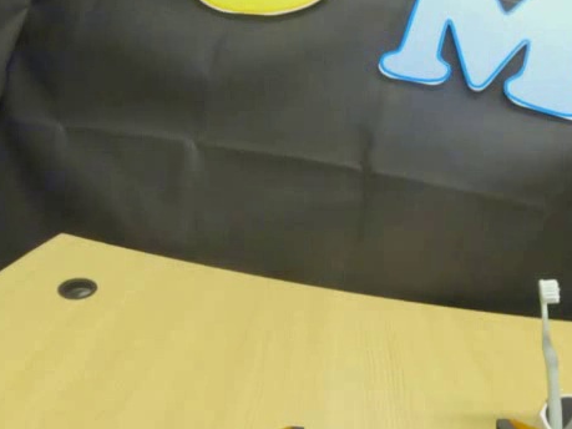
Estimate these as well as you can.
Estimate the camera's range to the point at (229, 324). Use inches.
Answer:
20.9 inches.
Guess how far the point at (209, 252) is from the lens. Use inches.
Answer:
32.8 inches.
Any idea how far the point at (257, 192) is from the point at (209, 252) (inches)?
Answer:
7.0 inches.
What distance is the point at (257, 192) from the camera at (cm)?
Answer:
78.6 centimeters.
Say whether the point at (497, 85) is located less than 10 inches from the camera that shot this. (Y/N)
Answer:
N.
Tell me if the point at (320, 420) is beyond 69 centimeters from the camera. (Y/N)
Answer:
N.
